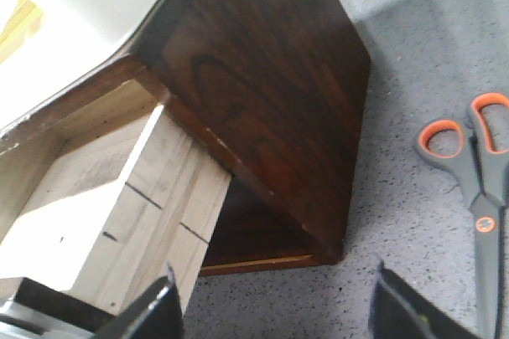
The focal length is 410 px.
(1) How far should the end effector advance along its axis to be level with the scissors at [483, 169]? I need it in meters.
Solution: ~0.163 m
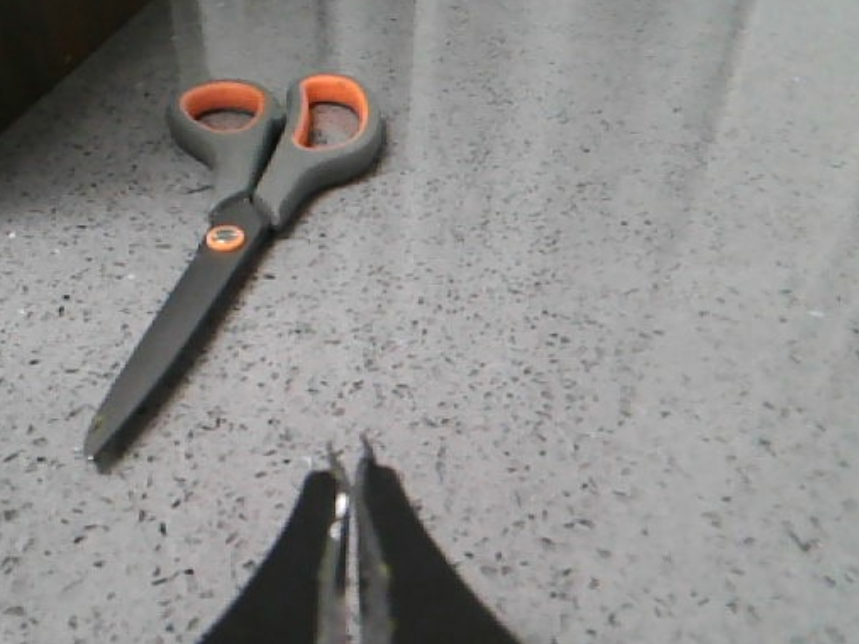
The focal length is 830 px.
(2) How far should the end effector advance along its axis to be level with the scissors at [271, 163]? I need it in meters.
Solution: ~0.168 m
